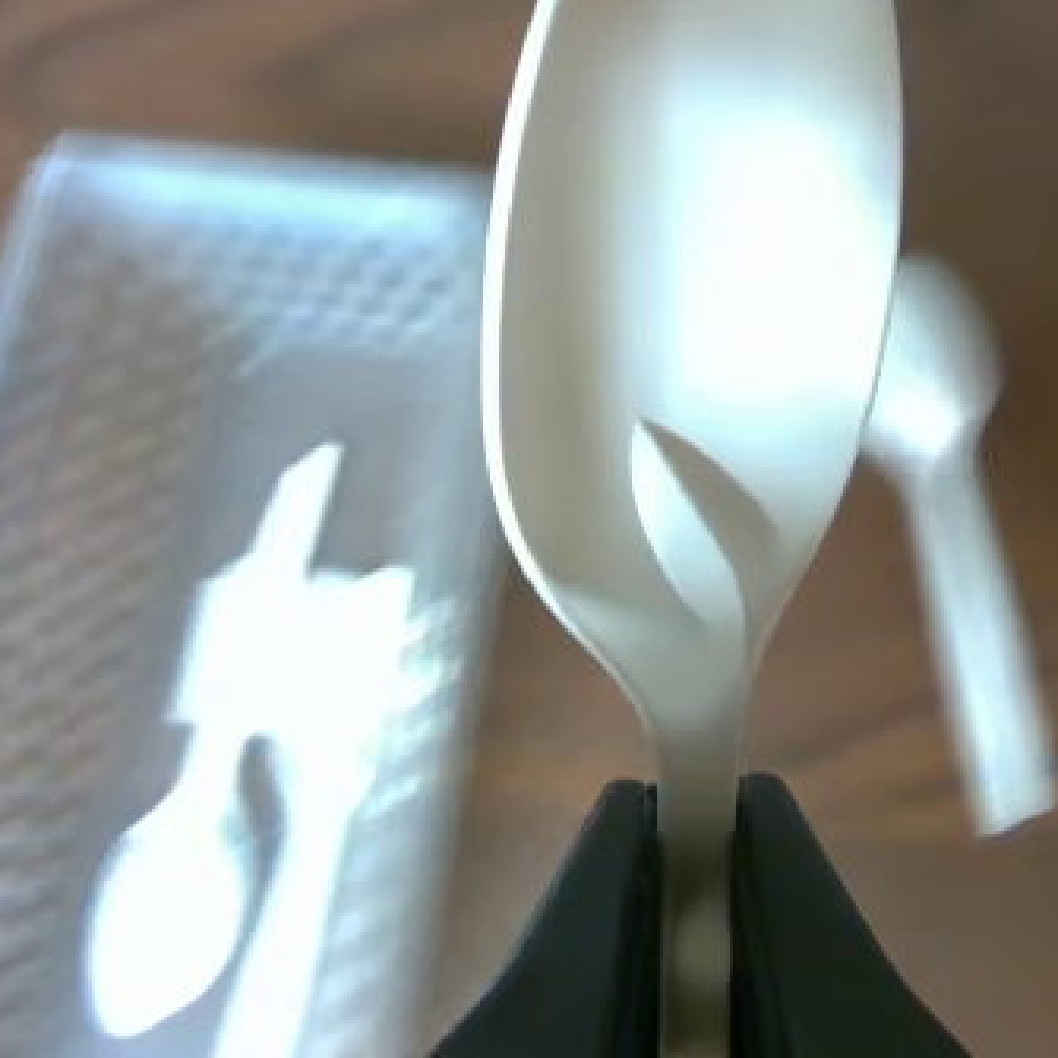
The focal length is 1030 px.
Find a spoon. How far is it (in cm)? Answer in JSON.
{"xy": [939, 374], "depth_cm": 30.8}
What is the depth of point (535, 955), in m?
0.06
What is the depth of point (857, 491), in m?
0.30
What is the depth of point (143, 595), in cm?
31.6
